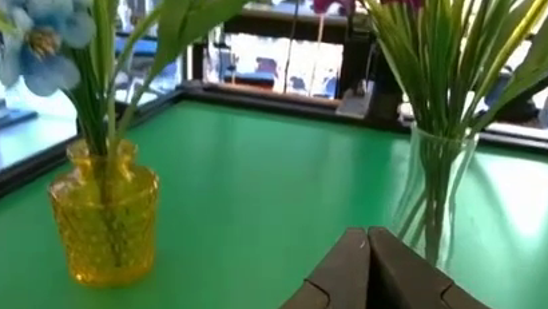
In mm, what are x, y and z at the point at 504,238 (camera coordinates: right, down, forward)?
(250, 91, 438)

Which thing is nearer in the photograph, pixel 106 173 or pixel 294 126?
pixel 106 173

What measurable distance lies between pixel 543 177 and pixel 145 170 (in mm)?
564

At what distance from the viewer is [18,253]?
37.7 cm

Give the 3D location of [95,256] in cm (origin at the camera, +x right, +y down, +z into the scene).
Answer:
(-12.9, 7.5, 33.0)

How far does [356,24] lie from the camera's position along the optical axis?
1062mm

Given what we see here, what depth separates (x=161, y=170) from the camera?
0.54 meters

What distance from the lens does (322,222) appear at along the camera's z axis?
0.45 m

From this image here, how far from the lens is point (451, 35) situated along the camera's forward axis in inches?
9.97

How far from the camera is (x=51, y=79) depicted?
167 millimetres

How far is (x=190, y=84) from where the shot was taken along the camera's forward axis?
84.7 centimetres

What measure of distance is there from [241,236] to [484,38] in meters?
0.28

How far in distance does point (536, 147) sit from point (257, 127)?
478 mm

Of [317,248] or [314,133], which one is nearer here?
[317,248]

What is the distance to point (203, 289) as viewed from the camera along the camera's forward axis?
34.8 centimetres

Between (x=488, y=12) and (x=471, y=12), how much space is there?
1.2 cm

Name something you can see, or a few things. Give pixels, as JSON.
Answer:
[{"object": "yellow glass vase", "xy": [104, 214]}]

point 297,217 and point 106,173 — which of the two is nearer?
point 106,173
